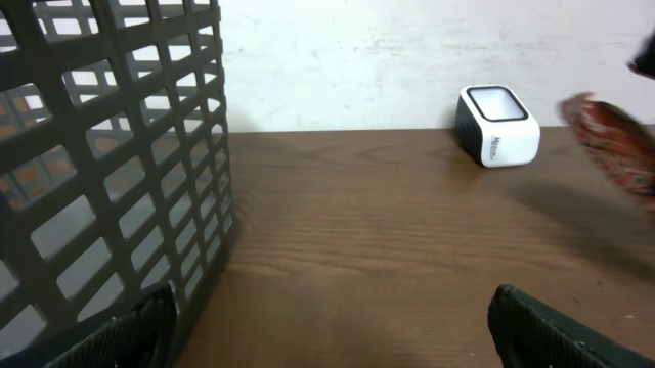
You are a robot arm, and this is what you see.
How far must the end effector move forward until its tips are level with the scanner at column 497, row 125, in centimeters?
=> 37.7 centimeters
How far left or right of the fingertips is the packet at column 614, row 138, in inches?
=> right: 8.8 inches
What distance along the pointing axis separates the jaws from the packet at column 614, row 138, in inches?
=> 6.9 inches
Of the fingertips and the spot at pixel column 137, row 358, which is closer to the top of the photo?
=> the fingertips
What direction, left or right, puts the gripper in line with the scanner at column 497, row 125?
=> right
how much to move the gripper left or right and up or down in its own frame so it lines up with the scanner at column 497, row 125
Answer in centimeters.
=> right: 23.2 centimeters, down: 5.5 centimeters
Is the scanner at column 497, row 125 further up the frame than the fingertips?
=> yes
